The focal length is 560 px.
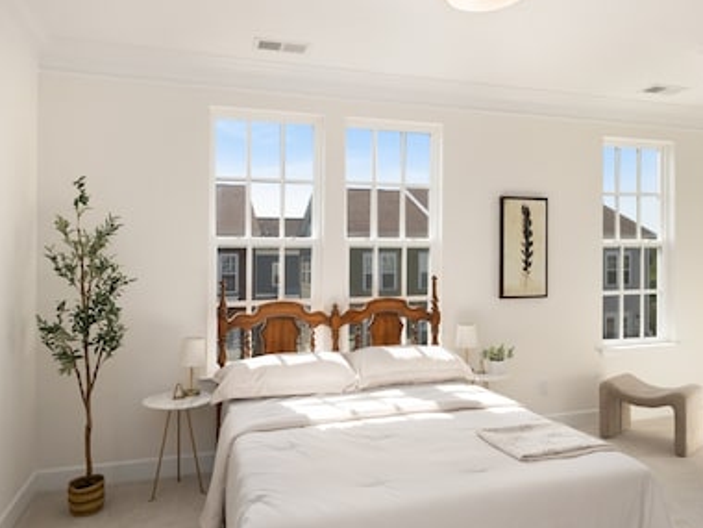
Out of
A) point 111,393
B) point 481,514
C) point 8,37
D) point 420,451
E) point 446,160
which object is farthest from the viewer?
point 446,160

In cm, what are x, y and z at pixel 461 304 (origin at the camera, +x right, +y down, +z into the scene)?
(90, 33, 452)

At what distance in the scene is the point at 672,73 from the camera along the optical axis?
4078 mm

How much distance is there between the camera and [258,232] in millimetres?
4181

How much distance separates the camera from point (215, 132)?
409 centimetres

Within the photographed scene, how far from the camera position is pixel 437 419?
296 centimetres

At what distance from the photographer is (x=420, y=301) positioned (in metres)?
4.47

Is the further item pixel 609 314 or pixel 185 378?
pixel 609 314

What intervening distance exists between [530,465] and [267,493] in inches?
41.9

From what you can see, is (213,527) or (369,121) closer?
(213,527)

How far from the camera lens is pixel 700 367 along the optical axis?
513cm

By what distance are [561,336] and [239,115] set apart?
3192 mm

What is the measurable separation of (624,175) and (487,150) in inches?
57.9

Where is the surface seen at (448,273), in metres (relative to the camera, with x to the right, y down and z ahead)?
(0.79, 0.08, 4.49)

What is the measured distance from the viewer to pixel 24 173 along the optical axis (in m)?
3.42

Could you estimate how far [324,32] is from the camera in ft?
11.2

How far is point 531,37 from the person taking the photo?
346 centimetres

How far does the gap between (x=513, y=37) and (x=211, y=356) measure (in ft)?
9.64

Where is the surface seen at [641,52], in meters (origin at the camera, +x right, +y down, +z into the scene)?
(1.95, -1.41, 3.69)

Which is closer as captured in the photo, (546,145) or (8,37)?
(8,37)

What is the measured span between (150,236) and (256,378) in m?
1.26

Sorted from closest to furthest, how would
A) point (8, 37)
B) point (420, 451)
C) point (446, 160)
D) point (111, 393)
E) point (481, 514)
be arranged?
point (481, 514) < point (420, 451) < point (8, 37) < point (111, 393) < point (446, 160)

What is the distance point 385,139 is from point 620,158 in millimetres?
2286
